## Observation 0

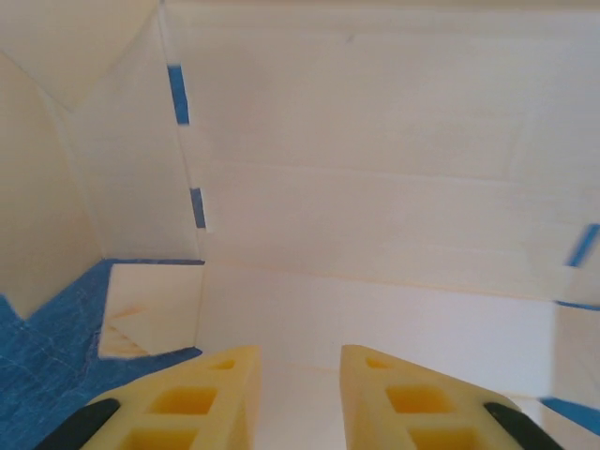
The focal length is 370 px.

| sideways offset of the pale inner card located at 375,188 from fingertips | right 2.9 cm |
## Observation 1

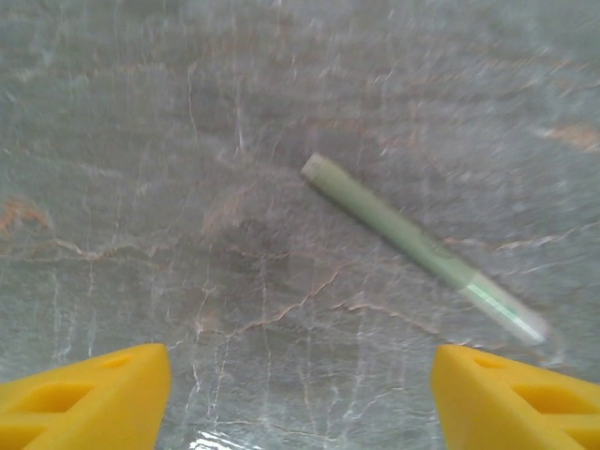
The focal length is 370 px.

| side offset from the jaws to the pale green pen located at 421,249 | right 5.1 cm |
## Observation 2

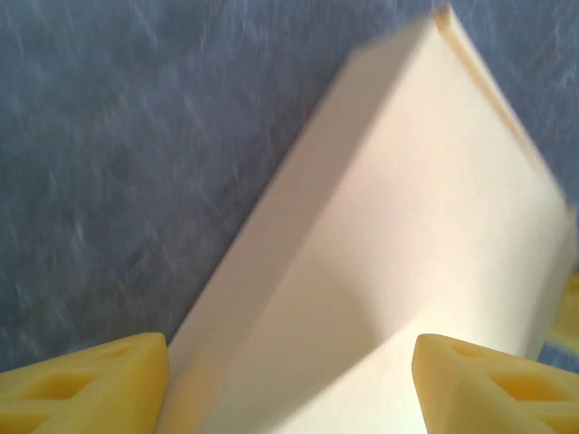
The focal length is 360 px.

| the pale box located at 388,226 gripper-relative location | right 2.7 cm / up 2.7 cm / forward 1.9 cm |
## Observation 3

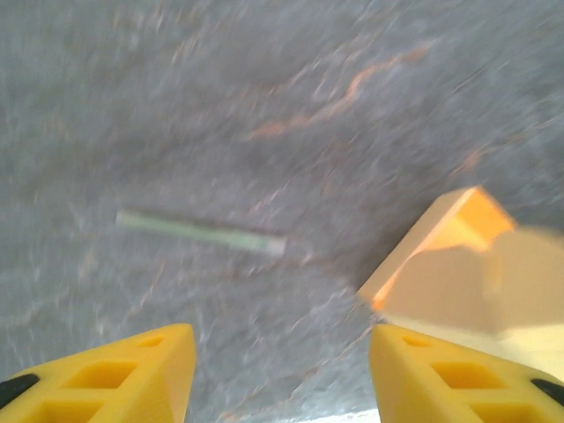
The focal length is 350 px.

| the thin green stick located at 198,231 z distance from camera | 25.2 cm |
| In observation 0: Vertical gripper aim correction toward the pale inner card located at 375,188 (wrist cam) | up |
